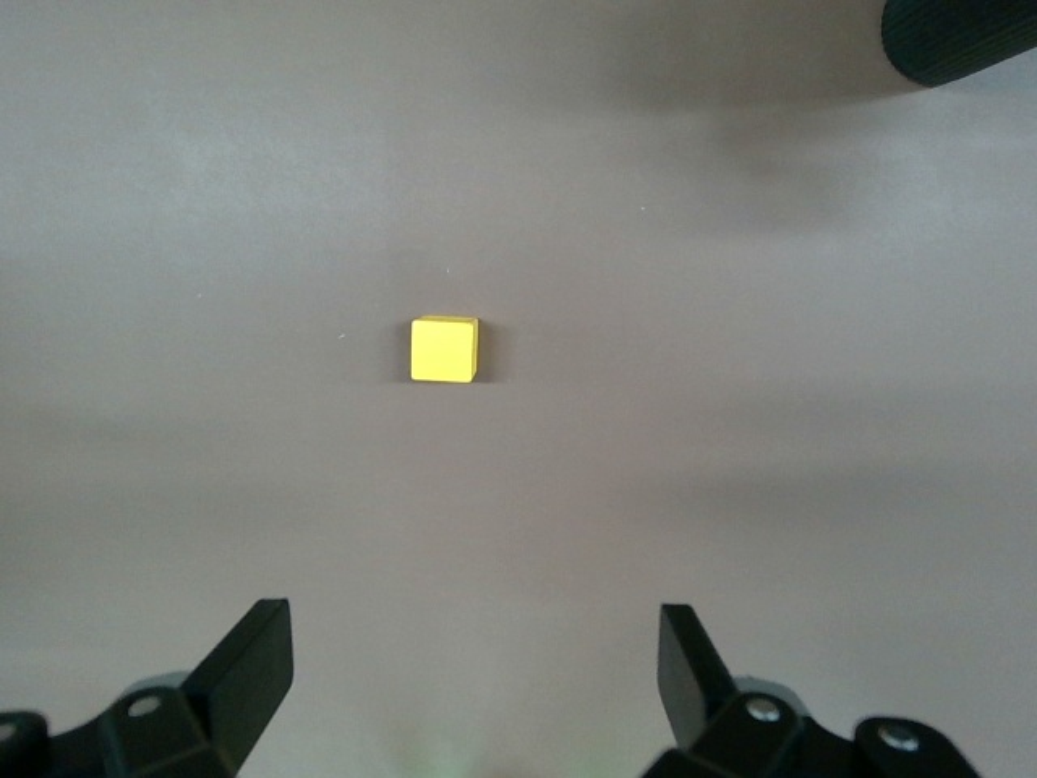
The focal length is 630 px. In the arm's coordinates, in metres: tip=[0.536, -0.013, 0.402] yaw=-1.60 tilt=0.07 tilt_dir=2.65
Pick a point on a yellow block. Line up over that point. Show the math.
Yellow block: at (444, 341)
Going straight down, the gripper lands at: (521, 375)
Gap right in the picture ~ -0.060 m
Gap up in the picture ~ 0.037 m
Picture right, in the arm's axes = (cos(yaw), sin(yaw)) = (cos(-1.60), sin(-1.60)) = (-0.029, -1.000)
Picture up, in the arm's axes = (-sin(yaw), cos(yaw)) = (1.000, -0.029)
Move = gap right * picture right + gap up * picture up = -0.060 * (-0.029, -1.000) + 0.037 * (1.000, -0.029) = (0.039, 0.059) m
Target = tip + move = (0.536, -0.013) + (0.039, 0.059) = (0.575, 0.046) m
Distance to move = sqrt(0.039**2 + 0.059**2) = 0.071 m
Lined up already (within 0.02 m)? 0.071 >= 0.02, so no
